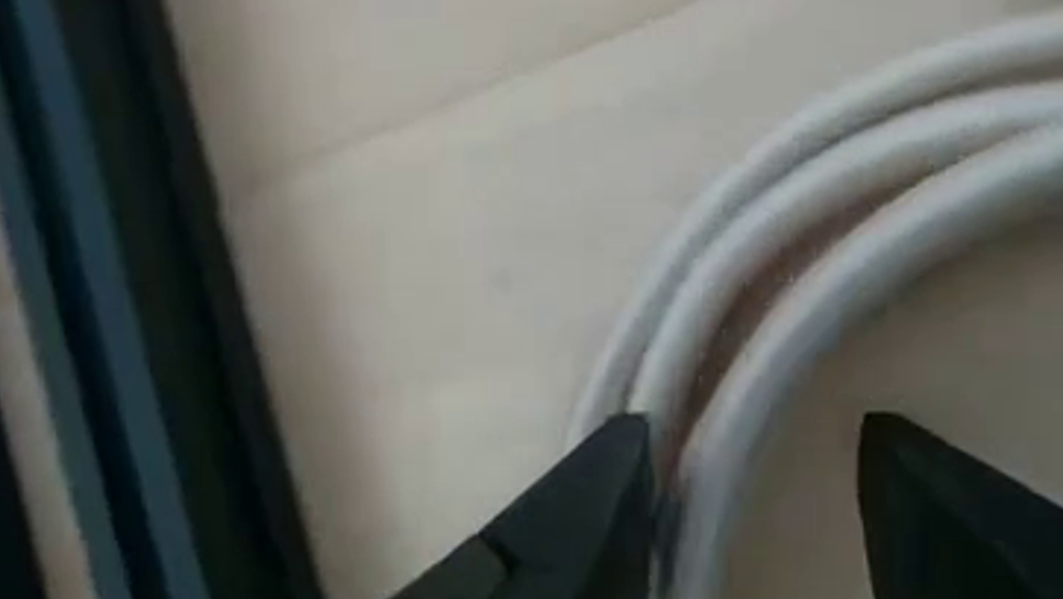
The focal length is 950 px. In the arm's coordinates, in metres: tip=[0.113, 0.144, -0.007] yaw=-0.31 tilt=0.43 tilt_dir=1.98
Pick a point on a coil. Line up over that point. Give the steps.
Coil: pixel (697, 532)
Where the gripper would land: (747, 446)
Offset right in the picture ~ -0.005 m
Offset up in the picture ~ -0.009 m
Picture right, in the arm's axes = (cos(yaw), sin(yaw)) = (cos(-0.31), sin(-0.31)) = (0.952, -0.305)
Picture up, in the arm's axes = (-sin(yaw), cos(yaw)) = (0.305, 0.952)
Move = offset right * picture right + offset up * picture up = -0.005 * (0.952, -0.305) + (-0.009) * (0.305, 0.952) = (-0.008, -0.007) m
Goal = tip + move = (0.113, 0.144) + (-0.008, -0.007) = (0.105, 0.137) m
Length of the move = sqrt((-0.008)**2 + (-0.007)**2) = 0.011 m
Lined up to begin with (within 0.02 m)? 0.011 < 0.02, so yes
